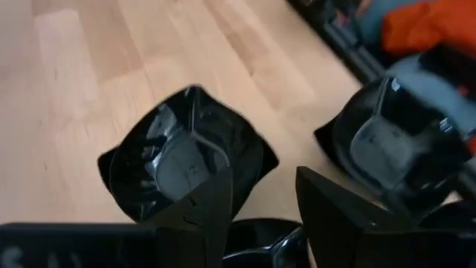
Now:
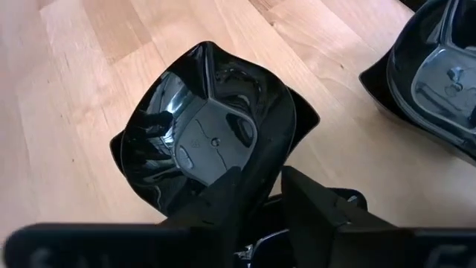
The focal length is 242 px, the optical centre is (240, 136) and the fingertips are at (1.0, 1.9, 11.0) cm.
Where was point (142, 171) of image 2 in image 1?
[130, 189]
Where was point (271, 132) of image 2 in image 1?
[245, 164]
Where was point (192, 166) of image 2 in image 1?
[170, 189]
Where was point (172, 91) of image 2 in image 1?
[167, 124]
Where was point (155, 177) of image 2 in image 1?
[140, 196]
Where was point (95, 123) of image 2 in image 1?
[75, 134]
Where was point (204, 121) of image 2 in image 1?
[184, 151]
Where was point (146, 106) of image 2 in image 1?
[145, 132]
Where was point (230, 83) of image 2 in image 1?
[212, 122]
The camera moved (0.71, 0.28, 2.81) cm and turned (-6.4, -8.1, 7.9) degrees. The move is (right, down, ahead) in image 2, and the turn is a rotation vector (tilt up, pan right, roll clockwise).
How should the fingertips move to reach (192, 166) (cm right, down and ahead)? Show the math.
Match in image 1: (170, 189)
Lens distortion: small
Without the rotation = (170, 189) rotated by (6.4, 8.1, -7.9) degrees = (212, 167)
Disparity in x = 212 - 192 = 20 px
Pixels from centre = 212 - 240 = -28 px
Depth = (focal length × move right - pixels from centre × move ahead) / disparity = (242 × 0.71 - (-28) × 2.81) / 20 = (171.82 - (-78.68)) / 20 = 250.5 / 20 = 12.5 cm
Right of the camera = (x - centre x) × depth / focal length = (192 - 240) × 12.5 / 242 = -2.5 cm
Down from the camera = (y - centre y) × depth / focal length = (166 - 136) × 12.5 / 242 = 1.5 cm
From the fingertips = (right, down, depth) - fingertips = (-2.5, 1.5, 12.5) - (1.0, 1.9, 11.0) = (-3.5, -0.4, 1.5) cm
Is that point where the fingertips would close? no
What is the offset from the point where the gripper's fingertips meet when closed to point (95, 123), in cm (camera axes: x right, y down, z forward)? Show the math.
Match in image 1: (75, 134)
Lens distortion: small
Without the rotation = (75, 134) rotated by (6.4, 8.1, -7.9) degrees = (120, 127)
Disparity in x = 120 - 95 = 25 px
Pixels from centre = 120 - 240 = -120 px
Depth = (focal length × move right - pixels from centre × move ahead) / disparity = (242 × 0.71 - (-120) × 2.81) / 25 = (171.82 - (-337.2)) / 25 = 509.02 / 25 = 20.4 cm
Right of the camera = (x - centre x) × depth / focal length = (95 - 240) × 20.4 / 242 = -12.2 cm
Down from the camera = (y - centre y) × depth / focal length = (123 - 136) × 20.4 / 242 = -1.1 cm
From the fingertips = (right, down, depth) - fingertips = (-12.2, -1.1, 20.4) - (1.0, 1.9, 11.0) = (-13.2, -3.0, 9.4) cm
Is that point where the fingertips would close? no
